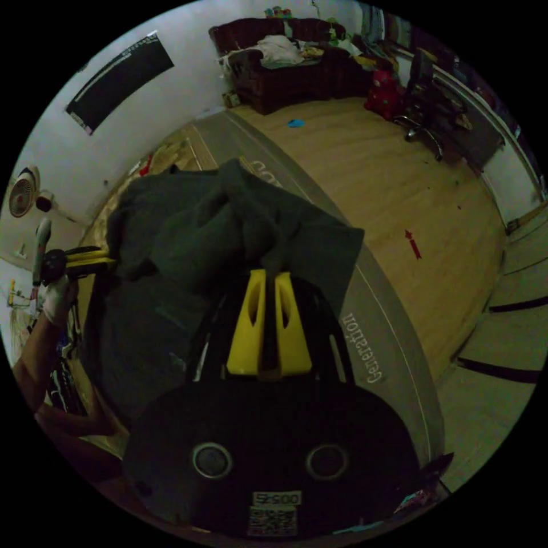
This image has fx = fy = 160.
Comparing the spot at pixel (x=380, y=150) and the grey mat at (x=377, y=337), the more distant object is the spot at pixel (x=380, y=150).
